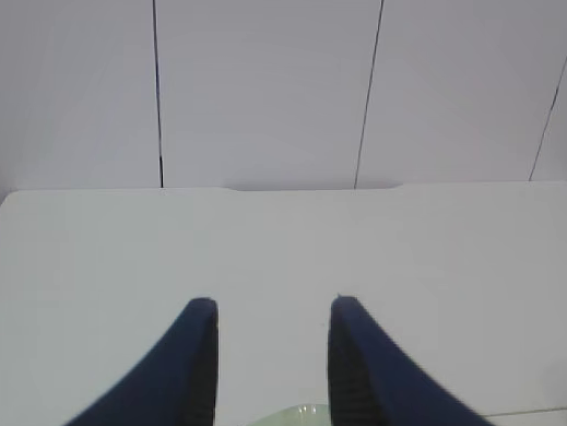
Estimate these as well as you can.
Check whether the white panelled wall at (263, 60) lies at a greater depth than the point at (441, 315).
Yes.
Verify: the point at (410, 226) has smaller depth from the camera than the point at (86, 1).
No.
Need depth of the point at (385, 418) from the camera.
7.5 centimetres.
